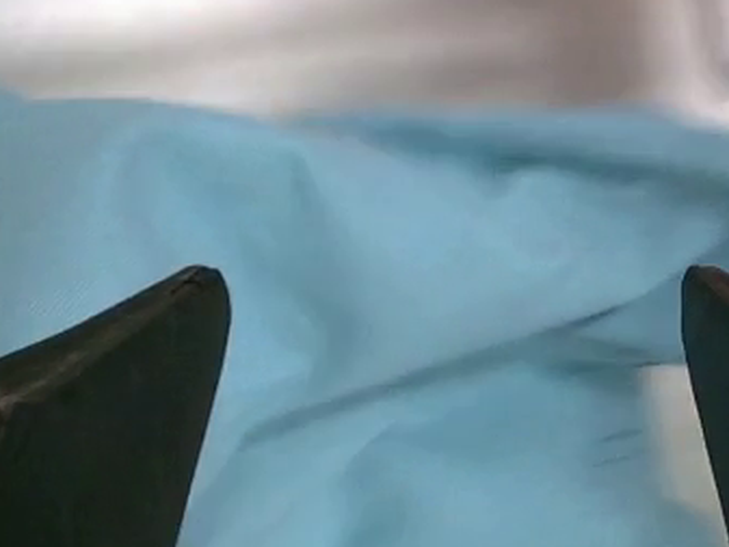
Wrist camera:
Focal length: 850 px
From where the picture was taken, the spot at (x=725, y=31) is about 23.0 in away.
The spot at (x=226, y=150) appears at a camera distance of 12.9 in.
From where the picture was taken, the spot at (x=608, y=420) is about 21.3 in away.
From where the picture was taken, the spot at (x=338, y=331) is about 14.8 in away.
